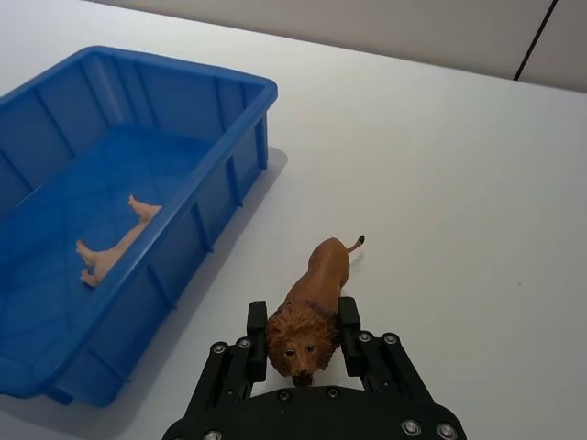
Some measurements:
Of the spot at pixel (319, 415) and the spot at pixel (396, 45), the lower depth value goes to the spot at pixel (319, 415).
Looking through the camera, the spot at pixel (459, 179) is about 30.9 cm away.
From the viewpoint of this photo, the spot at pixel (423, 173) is 31.3 cm away.
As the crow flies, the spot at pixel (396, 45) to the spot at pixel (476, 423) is 42.4 cm.
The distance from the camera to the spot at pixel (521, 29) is 39.2 cm.
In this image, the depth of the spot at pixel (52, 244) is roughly 25.7 cm.
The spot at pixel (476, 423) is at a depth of 18.7 cm.
